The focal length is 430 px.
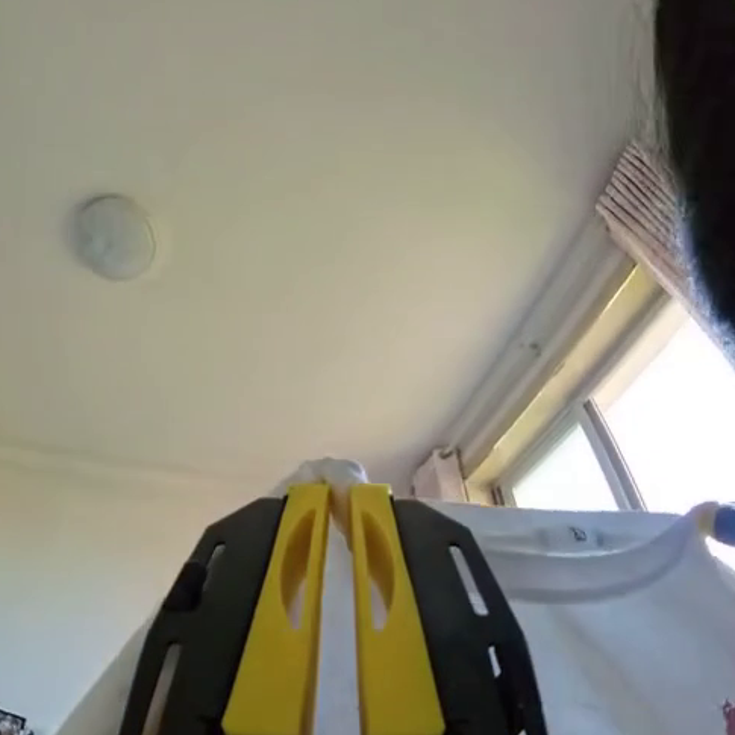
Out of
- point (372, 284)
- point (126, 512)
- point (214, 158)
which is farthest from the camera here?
point (126, 512)

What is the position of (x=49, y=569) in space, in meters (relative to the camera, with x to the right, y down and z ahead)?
(-2.053, 1.171, 2.027)

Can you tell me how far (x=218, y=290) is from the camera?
1.925 meters

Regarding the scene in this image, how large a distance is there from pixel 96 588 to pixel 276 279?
2169 millimetres

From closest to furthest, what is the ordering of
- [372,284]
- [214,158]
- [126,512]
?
[214,158] → [372,284] → [126,512]

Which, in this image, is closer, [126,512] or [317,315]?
[317,315]

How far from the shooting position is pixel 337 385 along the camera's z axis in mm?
2408

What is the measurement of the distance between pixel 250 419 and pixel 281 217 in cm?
125.9

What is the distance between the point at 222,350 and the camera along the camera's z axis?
215.8 centimetres

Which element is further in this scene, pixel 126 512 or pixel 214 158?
pixel 126 512

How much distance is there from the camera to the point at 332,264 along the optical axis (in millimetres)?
1923

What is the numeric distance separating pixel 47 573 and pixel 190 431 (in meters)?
1.352

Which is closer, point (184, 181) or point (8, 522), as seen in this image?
point (184, 181)

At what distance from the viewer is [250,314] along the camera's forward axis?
6.690 ft

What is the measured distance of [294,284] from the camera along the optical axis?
1.967 meters

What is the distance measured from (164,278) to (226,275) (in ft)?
0.950

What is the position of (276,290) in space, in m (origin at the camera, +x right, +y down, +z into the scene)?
(-0.416, -0.368, 1.971)

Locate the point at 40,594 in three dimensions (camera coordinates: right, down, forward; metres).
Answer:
(-2.065, 1.294, 1.892)

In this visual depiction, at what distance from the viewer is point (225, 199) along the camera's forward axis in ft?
5.414

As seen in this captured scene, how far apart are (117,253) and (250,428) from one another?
1.306 m

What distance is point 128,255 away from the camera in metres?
1.713

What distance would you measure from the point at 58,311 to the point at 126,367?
0.486 metres

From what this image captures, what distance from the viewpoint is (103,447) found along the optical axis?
8.238ft
